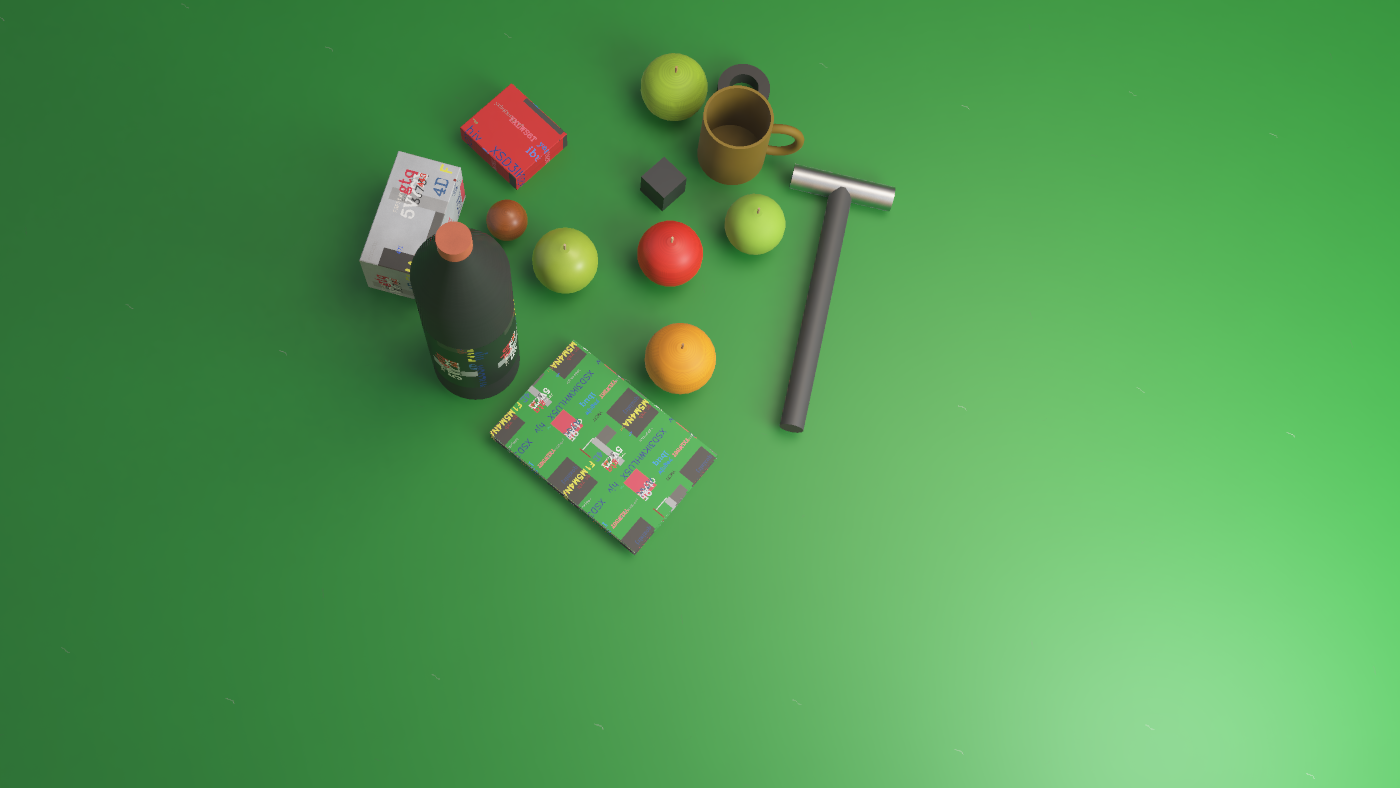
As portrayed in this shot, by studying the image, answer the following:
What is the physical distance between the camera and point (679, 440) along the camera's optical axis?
1.564 meters

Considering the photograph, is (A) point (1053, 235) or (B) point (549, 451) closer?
(B) point (549, 451)

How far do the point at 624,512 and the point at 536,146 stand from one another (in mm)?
402

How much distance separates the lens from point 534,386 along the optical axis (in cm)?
157.0

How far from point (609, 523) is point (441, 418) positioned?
20.3cm

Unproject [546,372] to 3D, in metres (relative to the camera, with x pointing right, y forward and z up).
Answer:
(-0.155, 1.575, 0.022)

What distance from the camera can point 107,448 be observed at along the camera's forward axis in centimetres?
153.4

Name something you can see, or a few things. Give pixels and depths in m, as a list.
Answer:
- mug (740, 127): 1.687 m
- box (514, 136): 1.638 m

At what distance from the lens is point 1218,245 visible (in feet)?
5.551

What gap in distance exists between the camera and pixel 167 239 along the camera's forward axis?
1.604 meters

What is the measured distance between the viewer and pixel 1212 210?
1704 millimetres

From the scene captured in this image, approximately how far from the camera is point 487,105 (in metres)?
1.646

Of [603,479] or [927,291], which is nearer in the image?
[603,479]

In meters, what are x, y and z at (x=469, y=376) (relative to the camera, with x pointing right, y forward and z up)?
(-0.223, 1.505, 0.017)

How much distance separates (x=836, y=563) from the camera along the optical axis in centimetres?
155.4

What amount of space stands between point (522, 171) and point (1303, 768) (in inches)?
38.85

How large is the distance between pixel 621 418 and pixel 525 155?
0.987ft

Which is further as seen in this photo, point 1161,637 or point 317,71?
point 317,71
